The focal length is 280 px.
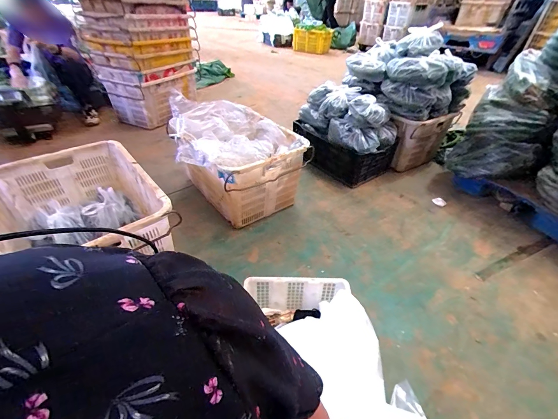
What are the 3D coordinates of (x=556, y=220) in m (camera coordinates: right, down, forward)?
(1.306, 0.054, 1.310)

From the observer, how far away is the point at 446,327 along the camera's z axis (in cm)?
101.4

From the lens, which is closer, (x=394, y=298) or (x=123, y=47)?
(x=394, y=298)

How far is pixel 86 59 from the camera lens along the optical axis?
191.0 cm

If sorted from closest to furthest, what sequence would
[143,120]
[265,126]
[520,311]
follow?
1. [520,311]
2. [265,126]
3. [143,120]

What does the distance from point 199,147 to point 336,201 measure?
0.79 m

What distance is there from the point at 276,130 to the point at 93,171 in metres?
0.88

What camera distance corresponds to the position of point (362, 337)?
80.4 cm

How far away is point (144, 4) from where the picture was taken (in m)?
1.59

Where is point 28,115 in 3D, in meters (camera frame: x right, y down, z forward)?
(-1.600, -0.602, 1.780)

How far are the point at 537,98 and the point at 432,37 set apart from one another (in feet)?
2.15

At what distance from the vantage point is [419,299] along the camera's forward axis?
1080 millimetres

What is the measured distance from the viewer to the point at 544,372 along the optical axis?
0.94 meters

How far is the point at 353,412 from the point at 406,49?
71.77 inches

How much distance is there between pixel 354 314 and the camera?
0.85 m

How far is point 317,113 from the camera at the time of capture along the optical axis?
5.758 feet

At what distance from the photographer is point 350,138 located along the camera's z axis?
156.4cm

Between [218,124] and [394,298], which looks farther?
[218,124]

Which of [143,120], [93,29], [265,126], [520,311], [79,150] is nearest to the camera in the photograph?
[520,311]

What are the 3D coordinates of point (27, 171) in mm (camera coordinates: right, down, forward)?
(-984, -148, 1087)

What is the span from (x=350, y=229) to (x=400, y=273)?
333mm

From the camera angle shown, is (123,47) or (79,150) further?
(123,47)

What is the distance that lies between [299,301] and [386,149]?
1114 millimetres
